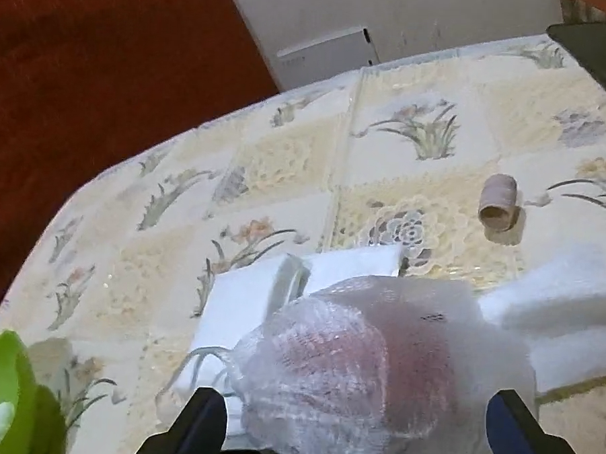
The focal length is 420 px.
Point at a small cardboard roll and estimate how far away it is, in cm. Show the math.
Position in the image: (496, 212)
Opposite edges: (498, 174), (498, 231)
Size in the image = 231 − 174 = 57 px
Physical size ≈ 2.7 cm
Depth = focal length × physical size ÷ size in the image = 420 × 2.7 ÷ 57 = 19.9 cm
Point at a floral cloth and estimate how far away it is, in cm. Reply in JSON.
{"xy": [310, 170], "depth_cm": 28.1}
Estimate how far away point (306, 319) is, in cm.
11.8
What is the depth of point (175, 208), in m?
0.323
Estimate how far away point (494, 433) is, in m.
0.101
